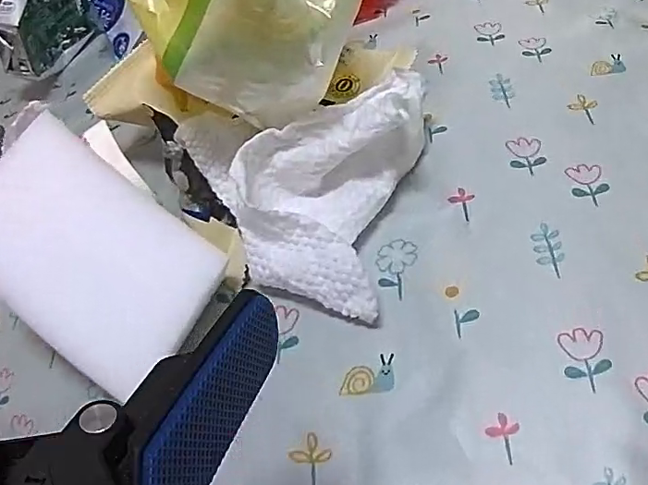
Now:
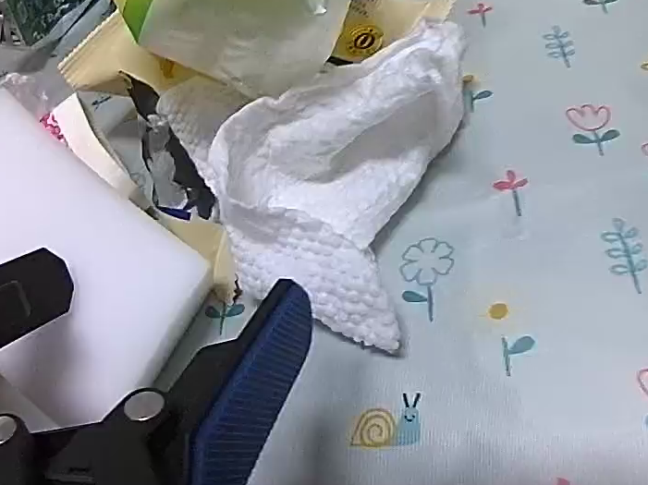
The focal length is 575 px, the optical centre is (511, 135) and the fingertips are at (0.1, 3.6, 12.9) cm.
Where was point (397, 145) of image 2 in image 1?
[373, 167]
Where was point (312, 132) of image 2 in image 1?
[309, 156]
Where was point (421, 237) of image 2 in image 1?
[392, 239]
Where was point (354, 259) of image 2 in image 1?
[344, 250]
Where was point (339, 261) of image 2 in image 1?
[332, 252]
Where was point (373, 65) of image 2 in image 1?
[356, 105]
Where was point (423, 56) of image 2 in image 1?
[394, 99]
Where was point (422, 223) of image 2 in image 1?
[393, 227]
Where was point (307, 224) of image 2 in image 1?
[307, 224]
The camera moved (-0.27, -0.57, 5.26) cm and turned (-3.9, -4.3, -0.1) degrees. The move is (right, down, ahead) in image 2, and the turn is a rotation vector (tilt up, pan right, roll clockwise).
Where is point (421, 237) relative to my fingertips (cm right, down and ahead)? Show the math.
Same point in image 1: (392, 239)
Lens distortion: small
Without the rotation = (392, 239) rotated by (3.9, 4.3, 0.1) degrees = (437, 198)
Shift in y = 198 − 237 = -39 px
Pixels from centre = 198 − 135 = 63 px
Depth = (focal length × move down − pixels from centre × move ahead) ÷ shift = (575 × (-0.57) − 63 × 5.26) ÷ (-39) = (-327.75 − 331.38) ÷ (-39) = -659.13 ÷ (-39) = 16.9 cm
Right of the camera = (x − centre x) × depth ÷ focal length = (421 − 511) × 16.9 ÷ 575 = -2.6 cm
Down from the camera = (y − centre y) × depth ÷ focal length = (237 − 135) × 16.9 ÷ 575 = 3.0 cm
From the fingertips = (right, down, depth) − fingertips = (-2.6, 3.0, 16.9) − (0.1, 3.6, 12.9) = (-2.7, -0.6, 4.0) cm
Between the fingers? no
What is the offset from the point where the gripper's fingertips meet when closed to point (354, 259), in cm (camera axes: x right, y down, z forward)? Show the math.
Same point in image 1: (344, 250)
Lens distortion: small
Without the rotation = (344, 250) rotated by (3.9, 4.3, 0.1) degrees = (391, 208)
Shift in y = 208 − 259 = -51 px
Pixels from centre = 208 − 135 = 73 px
Depth = (focal length × move down − pixels from centre × move ahead) ÷ shift = (575 × (-0.57) − 73 × 5.26) ÷ (-51) = (-327.75 − 383.98) ÷ (-51) = -711.73 ÷ (-51) = 14.0 cm
Right of the camera ≈ -4.0 cm
Down from the camera ≈ 3.2 cm
From the fingertips = (right, down, depth) − fingertips = (-4.0, 3.2, 14.0) − (0.1, 3.6, 12.9) = (-4.1, -0.4, 1.1) cm
Between the fingers? maybe
